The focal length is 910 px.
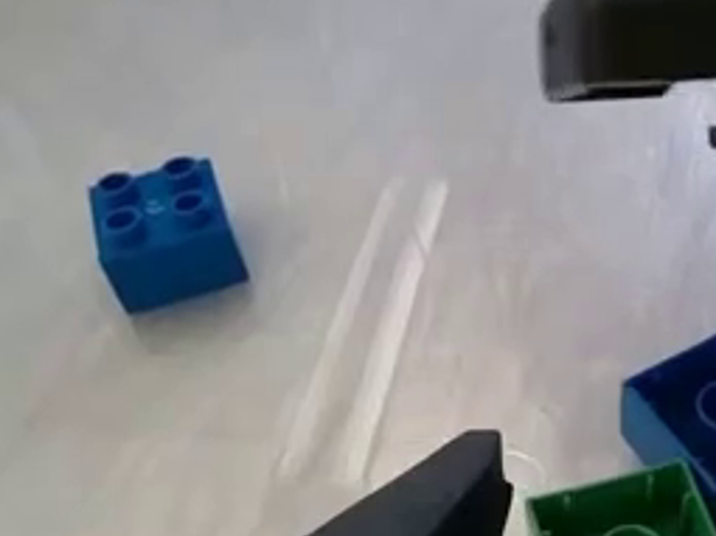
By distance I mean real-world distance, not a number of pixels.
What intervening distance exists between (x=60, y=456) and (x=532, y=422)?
0.347 ft

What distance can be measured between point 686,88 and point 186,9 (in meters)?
0.19

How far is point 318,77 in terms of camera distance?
32.6 cm

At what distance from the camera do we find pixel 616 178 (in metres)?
0.26

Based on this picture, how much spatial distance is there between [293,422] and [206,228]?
56mm

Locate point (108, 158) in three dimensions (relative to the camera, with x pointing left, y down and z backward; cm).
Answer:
(7.3, -3.3, -30.7)

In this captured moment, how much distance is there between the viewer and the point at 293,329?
23.8cm

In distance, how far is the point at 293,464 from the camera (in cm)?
20.8

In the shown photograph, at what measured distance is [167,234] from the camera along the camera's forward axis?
0.24m

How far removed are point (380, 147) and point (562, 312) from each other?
0.09 metres

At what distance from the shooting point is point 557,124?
0.936ft

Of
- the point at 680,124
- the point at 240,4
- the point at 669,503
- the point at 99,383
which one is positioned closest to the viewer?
the point at 669,503

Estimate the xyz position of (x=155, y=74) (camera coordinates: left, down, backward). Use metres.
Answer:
(0.066, -0.066, -0.341)

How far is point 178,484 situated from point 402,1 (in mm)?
216

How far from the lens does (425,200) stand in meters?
0.27

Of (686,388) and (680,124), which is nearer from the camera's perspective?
(686,388)

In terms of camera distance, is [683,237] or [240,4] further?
[240,4]

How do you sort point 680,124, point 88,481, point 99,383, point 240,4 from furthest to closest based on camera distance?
point 240,4 > point 680,124 > point 99,383 > point 88,481

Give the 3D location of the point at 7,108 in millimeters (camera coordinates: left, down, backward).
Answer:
(111, -52, -337)

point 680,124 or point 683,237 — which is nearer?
point 683,237

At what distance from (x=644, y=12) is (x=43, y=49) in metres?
0.27

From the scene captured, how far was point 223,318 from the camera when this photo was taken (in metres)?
0.24

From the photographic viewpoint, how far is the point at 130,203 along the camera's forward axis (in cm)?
25.3
